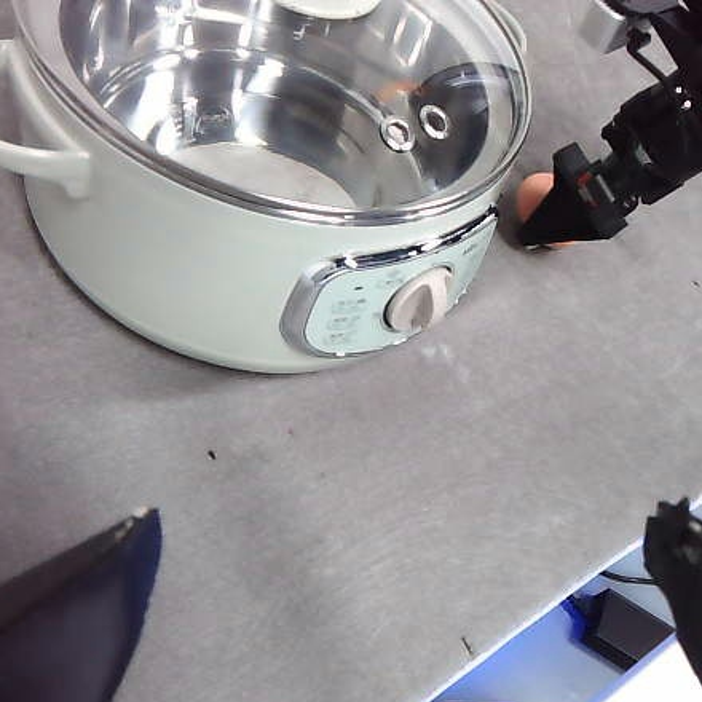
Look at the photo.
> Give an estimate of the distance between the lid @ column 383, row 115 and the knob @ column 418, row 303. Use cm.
Around 15.5 cm
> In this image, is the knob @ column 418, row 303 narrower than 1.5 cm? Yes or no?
No
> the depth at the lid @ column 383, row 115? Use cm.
Around 43.9 cm
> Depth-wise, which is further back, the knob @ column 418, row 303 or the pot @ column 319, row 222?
The knob
